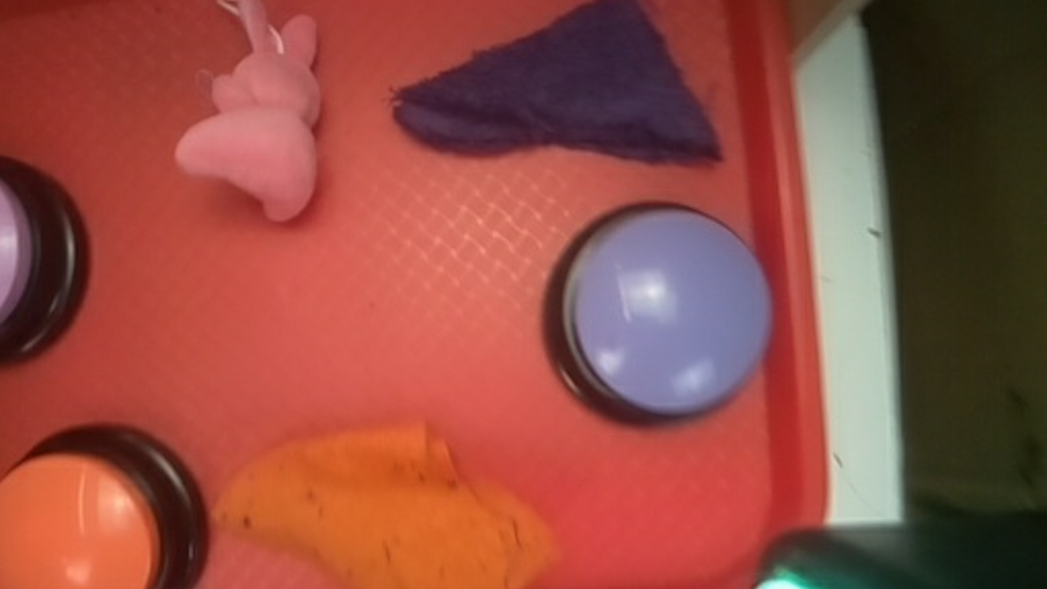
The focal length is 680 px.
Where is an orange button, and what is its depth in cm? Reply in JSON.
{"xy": [70, 534], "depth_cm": 24.4}
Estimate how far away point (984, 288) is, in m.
0.269
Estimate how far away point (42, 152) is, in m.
0.272
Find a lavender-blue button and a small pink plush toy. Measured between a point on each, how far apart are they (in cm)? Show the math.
Lavender-blue button: pixel (664, 298), depth ≈ 24.2 cm
Small pink plush toy: pixel (259, 144), depth ≈ 23.2 cm
Offset in the image plane ≈ 15.2 cm
Depth offset = 24.2 - 23.2 = 1.0 cm
Total distance = sqrt(offset in the image plane^2 + depth offset^2) = sqrt(15.2^2 + 1.0^2) = 15.2 cm
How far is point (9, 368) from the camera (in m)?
0.274
